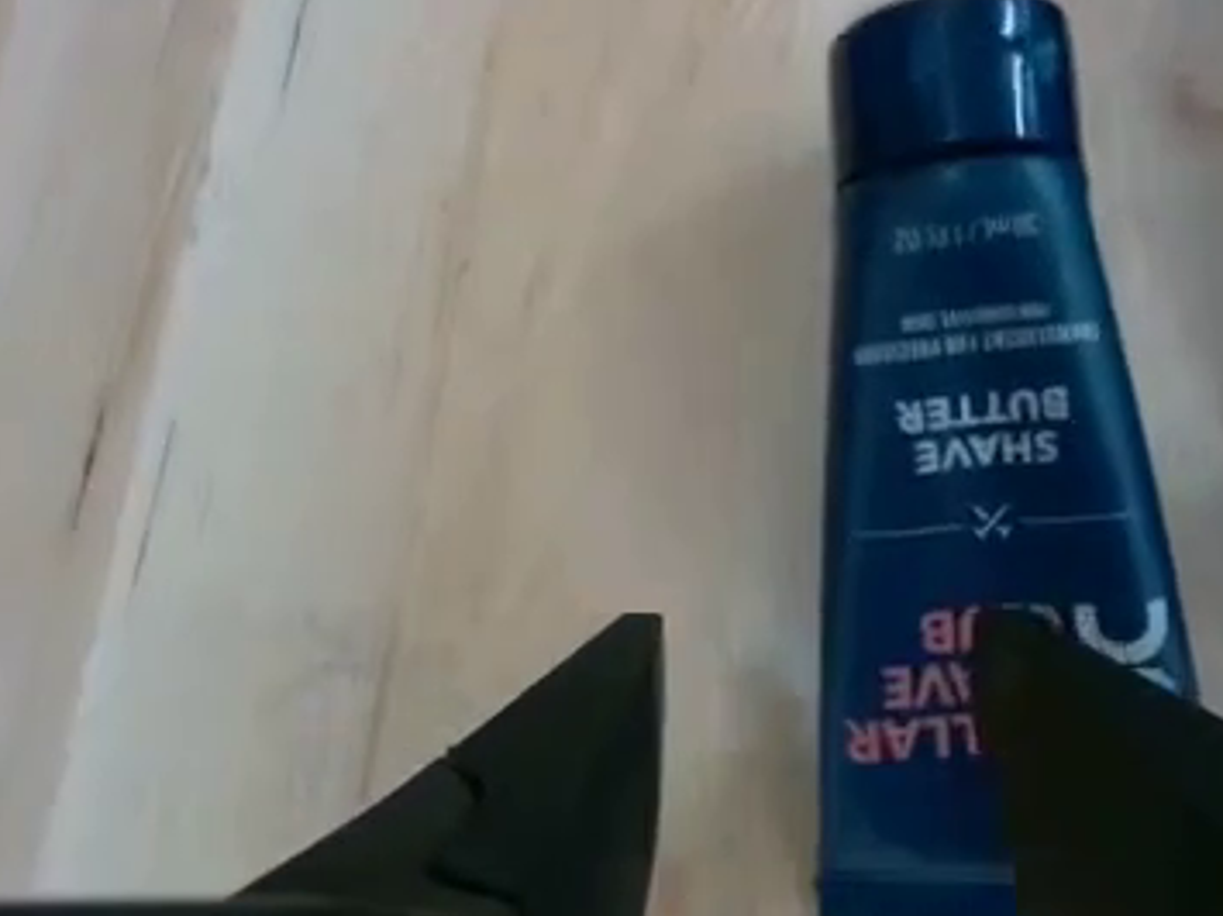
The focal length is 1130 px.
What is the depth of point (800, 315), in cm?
14.9
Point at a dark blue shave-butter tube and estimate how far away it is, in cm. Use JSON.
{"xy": [983, 387], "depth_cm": 11.8}
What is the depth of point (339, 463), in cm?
15.7
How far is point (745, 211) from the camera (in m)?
0.15
